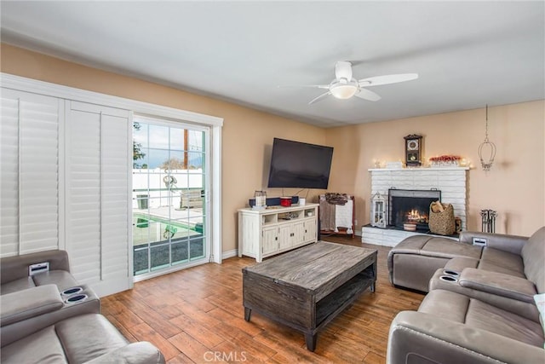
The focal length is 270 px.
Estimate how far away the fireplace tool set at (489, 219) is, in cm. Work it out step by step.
Opposite edges: (488, 209), (488, 232)
Actual size ≈ 38.7 cm
Size in the image = 232 − 209 = 23 px
Distance = focal length × actual size ÷ size in the image = 270 × 38.7 ÷ 23 = 454.3 cm
